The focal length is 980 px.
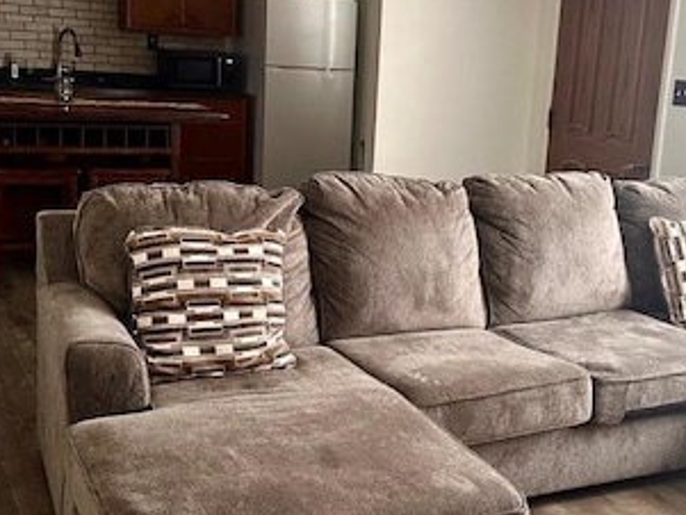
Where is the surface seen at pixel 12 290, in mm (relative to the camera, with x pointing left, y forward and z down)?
(1613, 4971, 161)

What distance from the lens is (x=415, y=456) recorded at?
2.14 metres

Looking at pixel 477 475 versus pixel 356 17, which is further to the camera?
pixel 356 17

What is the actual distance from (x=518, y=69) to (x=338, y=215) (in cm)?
347

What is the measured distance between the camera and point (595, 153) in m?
5.62

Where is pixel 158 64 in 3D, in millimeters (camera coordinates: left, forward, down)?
(1299, 7078, -1370)

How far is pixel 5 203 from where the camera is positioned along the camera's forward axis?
5.38 m

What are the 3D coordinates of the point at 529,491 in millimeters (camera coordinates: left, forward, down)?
(-565, 2925, 704)

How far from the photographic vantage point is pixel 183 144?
6626 millimetres

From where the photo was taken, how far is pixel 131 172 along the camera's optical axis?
17.8 ft

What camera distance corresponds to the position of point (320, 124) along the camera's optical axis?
6.37 metres

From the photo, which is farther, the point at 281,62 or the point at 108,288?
the point at 281,62

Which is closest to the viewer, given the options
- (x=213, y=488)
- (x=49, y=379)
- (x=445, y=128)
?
(x=213, y=488)

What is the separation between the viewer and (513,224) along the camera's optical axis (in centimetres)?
337

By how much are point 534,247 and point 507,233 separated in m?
0.11

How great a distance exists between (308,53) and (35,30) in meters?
2.04

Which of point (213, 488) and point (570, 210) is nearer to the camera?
point (213, 488)

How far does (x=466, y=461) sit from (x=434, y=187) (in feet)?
4.41

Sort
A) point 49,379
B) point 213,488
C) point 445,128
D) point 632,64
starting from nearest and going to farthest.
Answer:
point 213,488, point 49,379, point 632,64, point 445,128

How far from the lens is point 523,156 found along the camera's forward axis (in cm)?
633

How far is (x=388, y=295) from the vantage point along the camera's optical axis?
3109mm

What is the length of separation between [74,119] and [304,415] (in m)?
3.42

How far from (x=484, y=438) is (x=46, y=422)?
4.08ft
